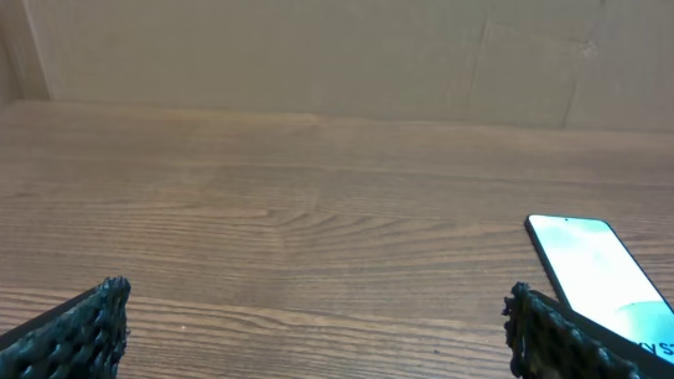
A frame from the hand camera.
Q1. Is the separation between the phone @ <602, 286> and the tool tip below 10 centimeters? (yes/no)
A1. no

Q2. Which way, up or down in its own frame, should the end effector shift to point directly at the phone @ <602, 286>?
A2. down

